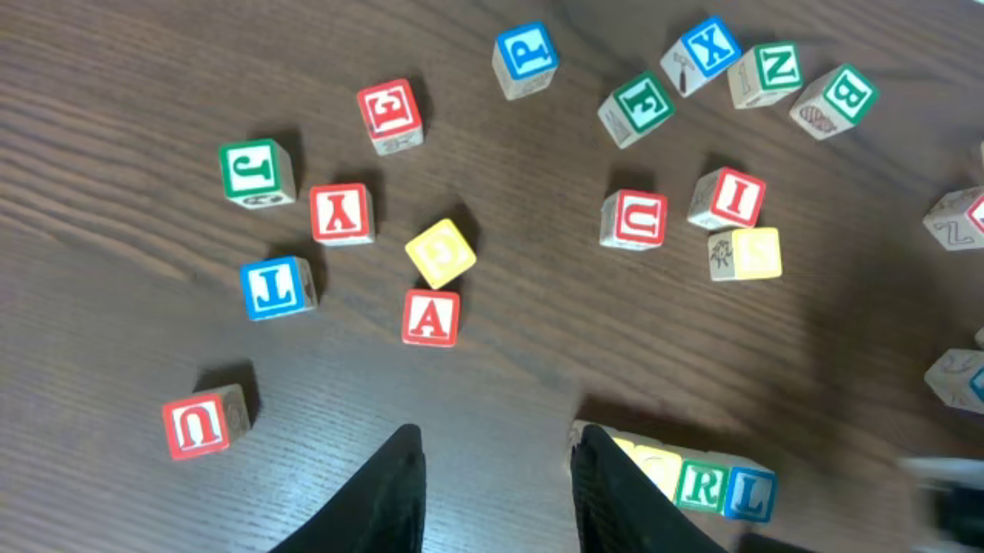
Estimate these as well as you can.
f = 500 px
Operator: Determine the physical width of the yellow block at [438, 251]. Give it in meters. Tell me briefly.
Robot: roughly 0.031 m
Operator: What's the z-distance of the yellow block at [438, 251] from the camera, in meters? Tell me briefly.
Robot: 0.283 m or so.
